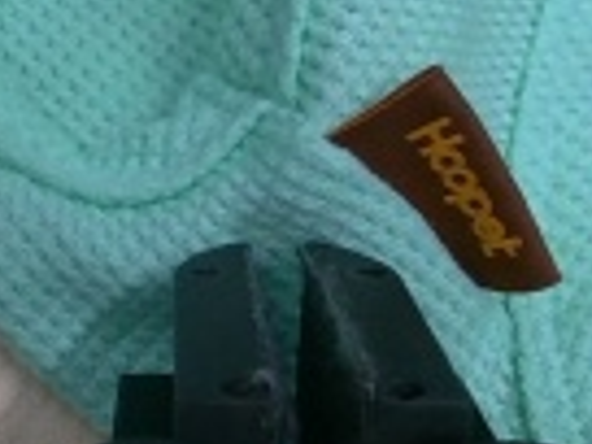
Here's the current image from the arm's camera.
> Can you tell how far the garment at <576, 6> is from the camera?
0.124 metres.
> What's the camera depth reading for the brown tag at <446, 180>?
0.099 metres.
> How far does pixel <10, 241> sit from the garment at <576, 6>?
0.076 metres.
